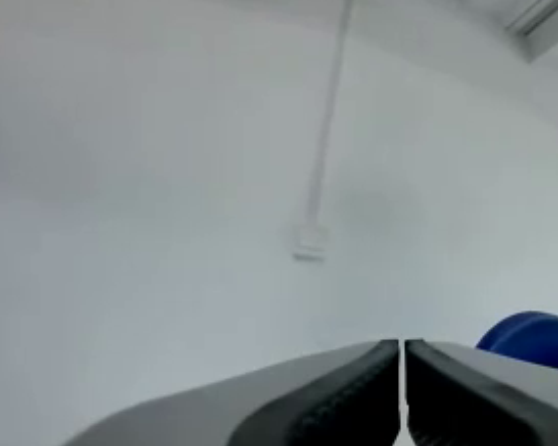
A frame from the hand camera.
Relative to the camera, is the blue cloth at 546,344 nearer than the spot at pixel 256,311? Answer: Yes
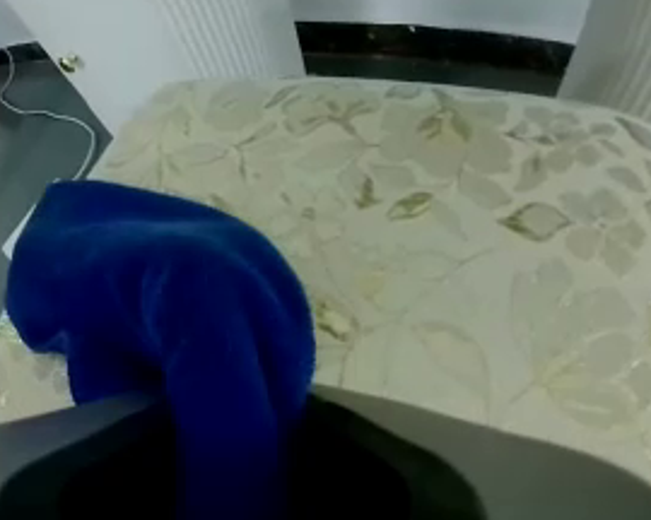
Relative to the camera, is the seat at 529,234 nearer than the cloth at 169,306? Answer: No
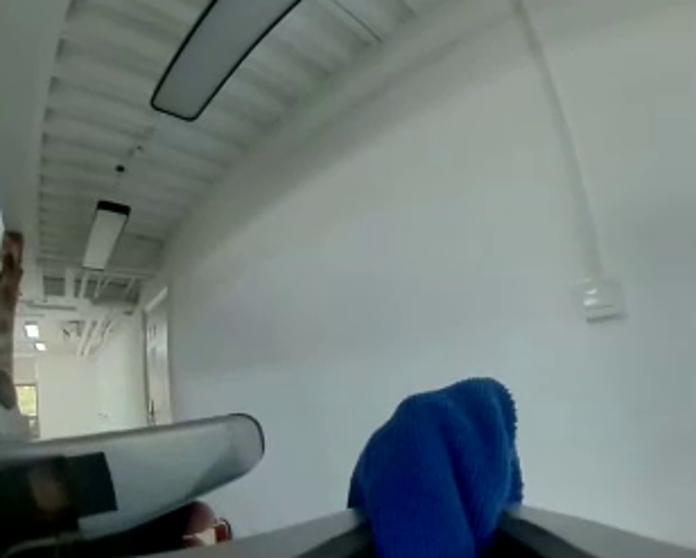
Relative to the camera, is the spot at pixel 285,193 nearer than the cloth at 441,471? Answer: No
